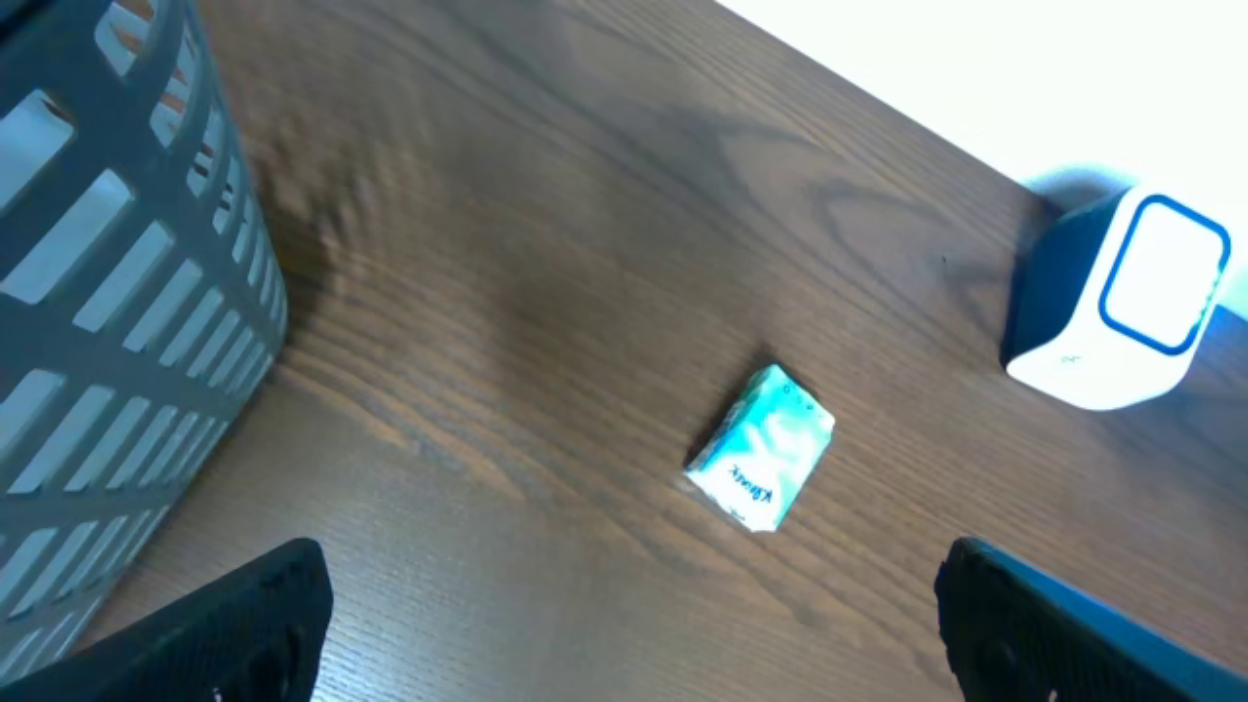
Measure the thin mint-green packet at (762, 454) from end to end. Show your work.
Actual size ≈ 7.7 cm
Edges: (723, 510), (807, 393)
Apparent size = √((807 − 723)² + (510 − 393)²) = 144 px
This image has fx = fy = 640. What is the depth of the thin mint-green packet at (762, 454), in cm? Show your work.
Depth = focal length × actual size ÷ apparent size = 640 × 7.7 ÷ 144 = 34.2 cm
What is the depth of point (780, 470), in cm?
33.0
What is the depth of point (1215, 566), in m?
0.431
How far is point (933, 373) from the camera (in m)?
0.408
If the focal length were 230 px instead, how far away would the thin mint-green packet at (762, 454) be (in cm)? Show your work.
Depth = focal length × actual size ÷ apparent size = 230 × 7.7 ÷ 144 = 12.3 cm
